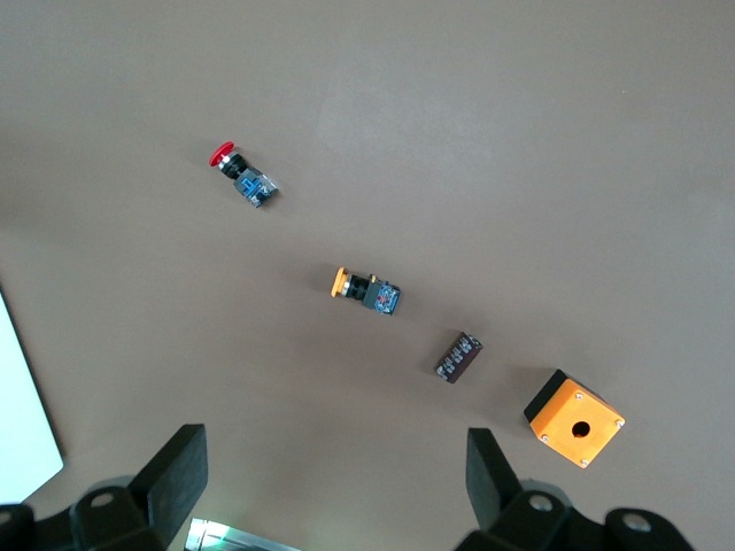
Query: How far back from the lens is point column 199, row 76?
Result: 52.7 centimeters
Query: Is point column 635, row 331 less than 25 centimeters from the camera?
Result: No
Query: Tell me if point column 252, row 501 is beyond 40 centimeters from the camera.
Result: Yes
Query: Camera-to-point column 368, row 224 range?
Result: 54.9 centimeters
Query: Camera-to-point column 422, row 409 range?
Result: 59.1 centimeters
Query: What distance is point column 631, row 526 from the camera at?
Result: 9.5 centimeters
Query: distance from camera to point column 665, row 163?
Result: 51.4 centimeters
